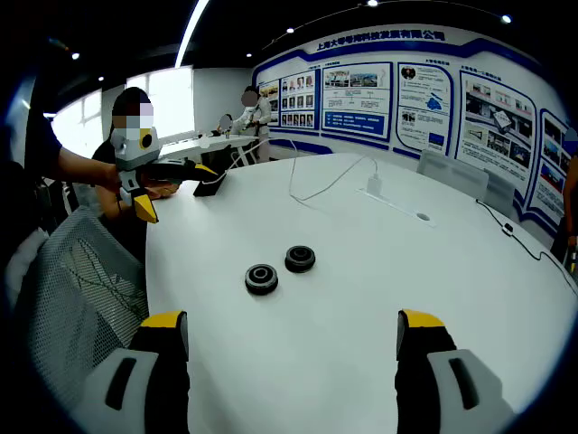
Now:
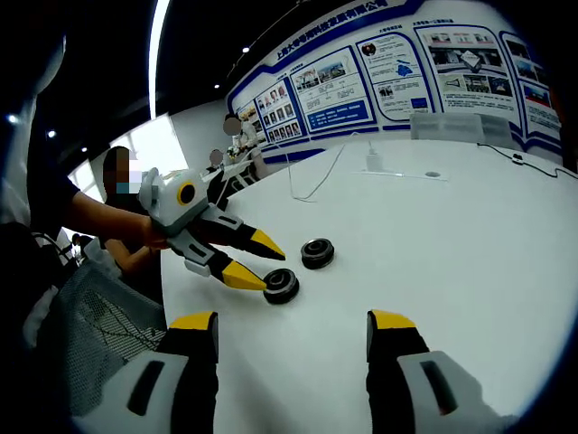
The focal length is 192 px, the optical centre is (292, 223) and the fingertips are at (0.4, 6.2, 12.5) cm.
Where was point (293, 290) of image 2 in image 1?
[272, 286]
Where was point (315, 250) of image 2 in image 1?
[299, 257]
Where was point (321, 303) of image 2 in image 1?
[294, 305]
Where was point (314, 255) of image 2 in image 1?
[297, 261]
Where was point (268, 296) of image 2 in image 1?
[249, 286]
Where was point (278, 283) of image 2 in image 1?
[261, 277]
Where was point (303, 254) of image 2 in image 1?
[288, 257]
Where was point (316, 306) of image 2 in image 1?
[290, 307]
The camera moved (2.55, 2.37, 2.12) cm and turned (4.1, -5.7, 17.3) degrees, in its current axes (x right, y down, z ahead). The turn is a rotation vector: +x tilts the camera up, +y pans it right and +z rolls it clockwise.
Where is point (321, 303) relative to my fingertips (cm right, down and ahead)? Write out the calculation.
In image 1: (294, 305)
Lens distortion: small
Corrected for the turn = (294, 305) rotated by (-4.1, 5.7, -17.3) degrees = (341, 315)
Disparity in x = 341 − 321 = 20 px
Pixels from centre = 341 − 292 = 49 px
Depth = (focal length × move right − pixels from centre × move ahead) ÷ disparity = (192 × 2.55 − 49 × 2.12) ÷ 20 = (489.6 − 103.88) ÷ 20 = 385.72 ÷ 20 = 19.3 cm
Right of the camera ≈ 3.1 cm
Down from the camera ≈ 8.6 cm
From the fingertips = (right, down, depth) − fingertips = (3.1, 8.6, 19.3) − (0.4, 6.2, 12.5) = (2.7, 2.4, 6.8) cm
Between the fingers? no
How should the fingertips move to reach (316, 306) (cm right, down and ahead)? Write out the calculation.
In image 1: (290, 307)
Lens distortion: small
Corrected for the turn = (290, 307) rotated by (-4.1, 5.7, -17.3) degrees = (338, 318)
Disparity in x = 338 − 316 = 22 px
Pixels from centre = 338 − 292 = 46 px
Depth = (focal length × move right − pixels from centre × move ahead) ÷ disparity = (192 × 2.55 − 46 × 2.12) ÷ 22 = (489.6 − 97.52) ÷ 22 = 392.08 ÷ 22 = 17.8 cm
Right of the camera ≈ 2.4 cm
Down from the camera ≈ 8.3 cm
From the fingertips = (right, down, depth) − fingertips = (2.4, 8.3, 17.8) − (0.4, 6.2, 12.5) = (2.0, 2.1, 5.3) cm
Between the fingers? no
